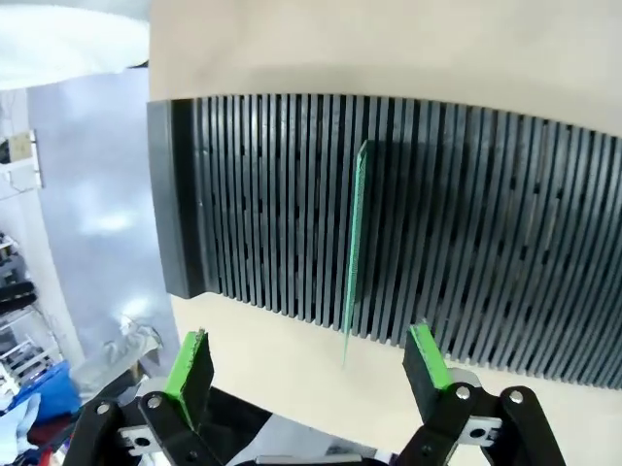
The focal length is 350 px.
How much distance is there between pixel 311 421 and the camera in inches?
14.39

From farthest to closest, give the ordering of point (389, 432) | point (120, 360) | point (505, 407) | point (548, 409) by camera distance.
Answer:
point (120, 360)
point (389, 432)
point (548, 409)
point (505, 407)

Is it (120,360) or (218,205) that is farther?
(120,360)

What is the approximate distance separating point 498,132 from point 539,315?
0.412 ft

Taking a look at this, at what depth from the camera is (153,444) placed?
0.086 meters

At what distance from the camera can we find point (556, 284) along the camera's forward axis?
0.620 ft

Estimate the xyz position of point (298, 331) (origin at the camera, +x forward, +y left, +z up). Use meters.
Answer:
(0.316, 0.011, -0.086)

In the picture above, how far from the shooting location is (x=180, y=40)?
276mm

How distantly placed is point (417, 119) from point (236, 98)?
0.437ft

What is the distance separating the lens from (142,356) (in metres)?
2.028

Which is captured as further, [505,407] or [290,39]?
[290,39]

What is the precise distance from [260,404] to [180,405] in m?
0.331

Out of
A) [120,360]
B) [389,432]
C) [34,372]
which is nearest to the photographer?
[389,432]

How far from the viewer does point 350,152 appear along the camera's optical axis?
0.225 meters

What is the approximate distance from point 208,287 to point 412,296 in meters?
0.188

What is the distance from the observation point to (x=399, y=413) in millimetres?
299

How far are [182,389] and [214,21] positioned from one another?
0.285 m

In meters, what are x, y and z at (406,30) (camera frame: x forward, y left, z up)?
(0.201, -0.064, 0.139)

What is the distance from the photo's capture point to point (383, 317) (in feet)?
0.834

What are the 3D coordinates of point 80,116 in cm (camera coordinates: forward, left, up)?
(171.2, 138.7, 73.0)

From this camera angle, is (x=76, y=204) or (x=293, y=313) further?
(x=76, y=204)

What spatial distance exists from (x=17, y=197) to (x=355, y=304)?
11.972 ft

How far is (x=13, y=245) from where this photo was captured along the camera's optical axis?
290.9 cm
